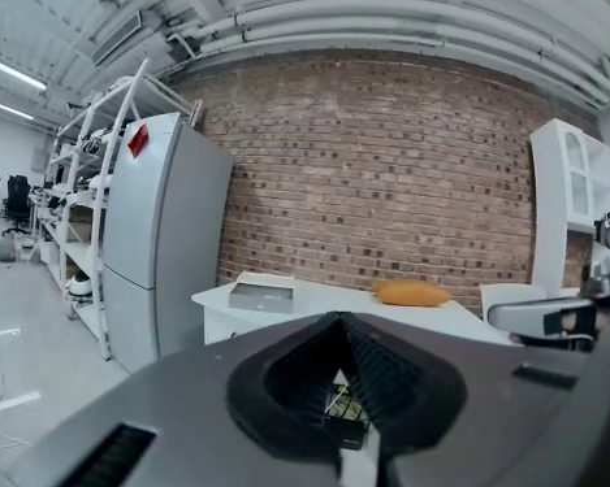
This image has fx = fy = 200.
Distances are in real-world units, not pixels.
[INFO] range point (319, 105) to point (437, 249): 1229 millimetres.
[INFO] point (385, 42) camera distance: 956 millimetres.
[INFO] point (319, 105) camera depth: 1150 millimetres.
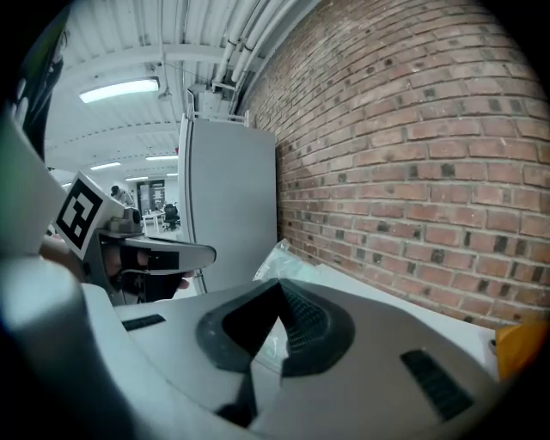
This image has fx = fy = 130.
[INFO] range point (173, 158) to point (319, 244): 4259 millimetres.
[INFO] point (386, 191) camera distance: 343 millimetres.
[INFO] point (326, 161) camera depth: 539 millimetres.
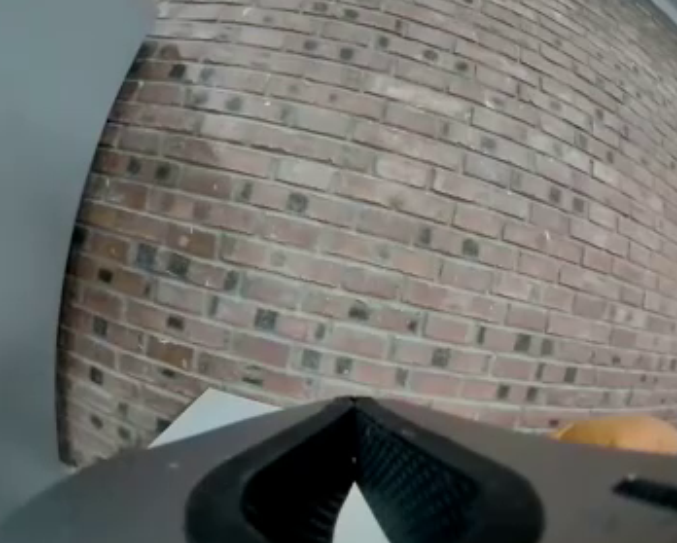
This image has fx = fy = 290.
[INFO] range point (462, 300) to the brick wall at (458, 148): 317 millimetres.
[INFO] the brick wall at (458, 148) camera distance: 556 millimetres.
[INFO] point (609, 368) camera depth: 598 millimetres.
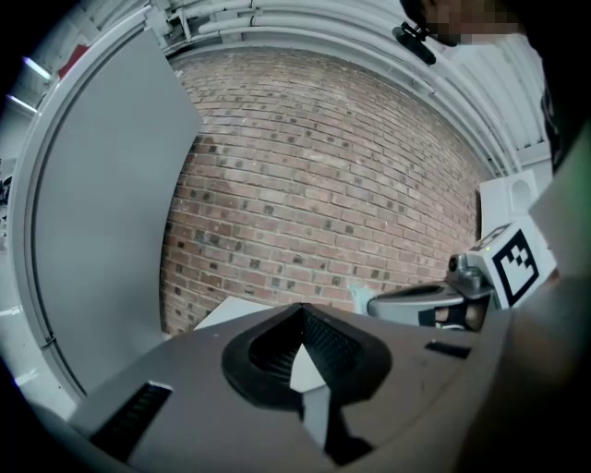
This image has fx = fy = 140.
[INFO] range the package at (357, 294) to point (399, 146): 913 millimetres.
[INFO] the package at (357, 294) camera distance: 157 millimetres.
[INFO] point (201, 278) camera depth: 530 millimetres.
